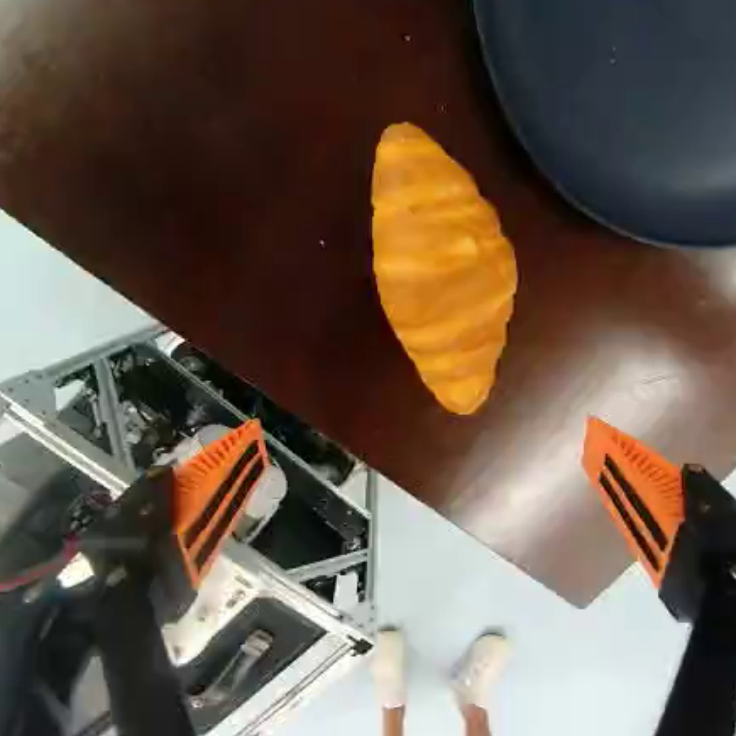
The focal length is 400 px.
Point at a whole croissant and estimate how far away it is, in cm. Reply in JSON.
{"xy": [444, 268], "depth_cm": 17.9}
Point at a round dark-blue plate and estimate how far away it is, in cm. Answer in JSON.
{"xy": [708, 68], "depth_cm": 20.7}
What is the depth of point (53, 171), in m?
0.192
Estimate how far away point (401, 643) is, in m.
1.292
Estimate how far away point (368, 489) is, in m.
0.949
